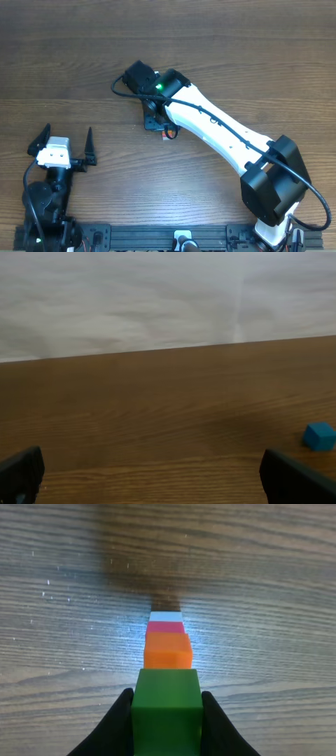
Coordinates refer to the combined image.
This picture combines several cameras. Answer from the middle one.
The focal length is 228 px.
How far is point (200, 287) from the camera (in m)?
0.57
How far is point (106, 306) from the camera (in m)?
0.57
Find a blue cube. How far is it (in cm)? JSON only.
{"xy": [320, 436], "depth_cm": 29.4}
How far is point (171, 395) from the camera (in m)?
0.44
